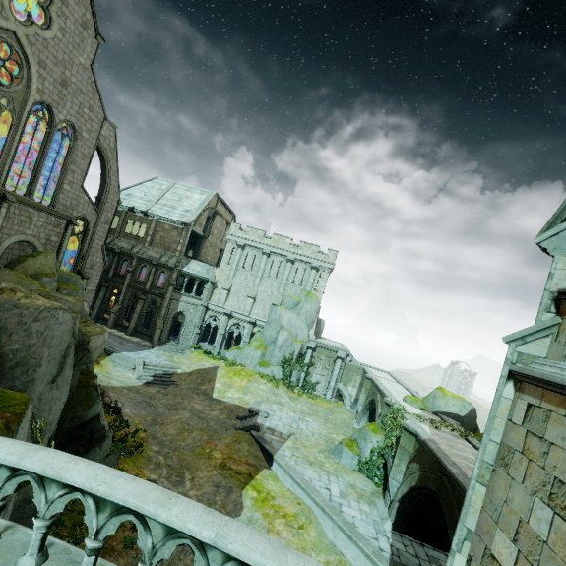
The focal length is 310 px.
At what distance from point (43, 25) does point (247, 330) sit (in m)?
31.2

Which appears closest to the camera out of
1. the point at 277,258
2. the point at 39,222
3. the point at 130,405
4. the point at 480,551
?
the point at 480,551

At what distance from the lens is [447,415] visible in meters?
22.5

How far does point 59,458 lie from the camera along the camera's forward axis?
354 centimetres

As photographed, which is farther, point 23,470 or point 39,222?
point 39,222

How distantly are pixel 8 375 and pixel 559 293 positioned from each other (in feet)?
43.9

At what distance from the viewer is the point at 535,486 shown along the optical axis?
5172 mm

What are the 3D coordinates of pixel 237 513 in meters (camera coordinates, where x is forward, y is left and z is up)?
(15.00, 2.24, -11.24)

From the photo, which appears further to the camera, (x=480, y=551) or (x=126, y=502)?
(x=480, y=551)

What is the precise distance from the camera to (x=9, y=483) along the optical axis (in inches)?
138

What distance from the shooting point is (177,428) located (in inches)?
839

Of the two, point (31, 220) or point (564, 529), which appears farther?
point (31, 220)

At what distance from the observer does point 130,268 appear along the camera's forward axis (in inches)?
1442

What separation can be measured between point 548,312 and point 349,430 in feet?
84.3

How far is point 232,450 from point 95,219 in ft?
80.2

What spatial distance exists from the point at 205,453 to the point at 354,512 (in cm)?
910

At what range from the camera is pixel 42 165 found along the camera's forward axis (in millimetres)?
23088

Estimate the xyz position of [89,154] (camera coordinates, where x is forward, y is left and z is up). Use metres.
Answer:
(26.95, 16.88, 11.14)

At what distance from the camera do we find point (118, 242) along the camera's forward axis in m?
38.3

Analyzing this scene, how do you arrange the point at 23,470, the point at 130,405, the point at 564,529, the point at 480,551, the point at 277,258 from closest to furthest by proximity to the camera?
the point at 23,470 < the point at 564,529 < the point at 480,551 < the point at 130,405 < the point at 277,258

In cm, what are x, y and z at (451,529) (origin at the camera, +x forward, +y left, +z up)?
(1090, -578, -851)

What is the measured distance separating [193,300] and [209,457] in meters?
22.4

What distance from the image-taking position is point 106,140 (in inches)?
1112
